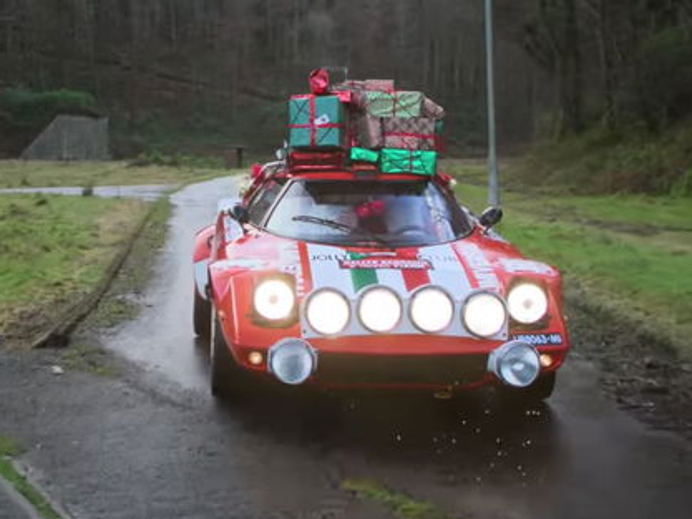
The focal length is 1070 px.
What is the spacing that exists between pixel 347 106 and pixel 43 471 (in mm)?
4017

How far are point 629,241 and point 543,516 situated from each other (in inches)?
454

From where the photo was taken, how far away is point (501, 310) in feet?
19.4

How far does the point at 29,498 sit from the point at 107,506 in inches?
14.5

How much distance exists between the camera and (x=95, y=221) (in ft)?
60.2

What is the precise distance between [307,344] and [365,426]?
0.67m

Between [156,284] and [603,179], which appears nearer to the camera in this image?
[156,284]

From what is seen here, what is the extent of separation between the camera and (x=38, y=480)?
502 centimetres

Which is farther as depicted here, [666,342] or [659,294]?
[659,294]

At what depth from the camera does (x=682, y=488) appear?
5.01 m

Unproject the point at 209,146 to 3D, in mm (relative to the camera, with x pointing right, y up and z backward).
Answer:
(-10046, 8329, -79105)

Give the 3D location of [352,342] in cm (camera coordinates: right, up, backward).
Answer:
(4, -44, -573)

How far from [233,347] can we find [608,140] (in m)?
29.1

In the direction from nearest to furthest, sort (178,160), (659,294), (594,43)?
1. (659,294)
2. (594,43)
3. (178,160)

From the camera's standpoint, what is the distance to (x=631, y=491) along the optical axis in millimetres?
4961

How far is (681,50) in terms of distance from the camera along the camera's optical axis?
35.0 metres

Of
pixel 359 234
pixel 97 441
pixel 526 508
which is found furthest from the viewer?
pixel 359 234

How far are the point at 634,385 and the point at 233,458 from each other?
3.10m

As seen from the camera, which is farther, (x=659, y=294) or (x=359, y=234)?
(x=659, y=294)

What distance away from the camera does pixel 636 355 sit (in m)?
8.27

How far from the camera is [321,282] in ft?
19.7

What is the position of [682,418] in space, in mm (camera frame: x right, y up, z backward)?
(1983, -938, -6334)

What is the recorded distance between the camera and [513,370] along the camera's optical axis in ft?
18.8
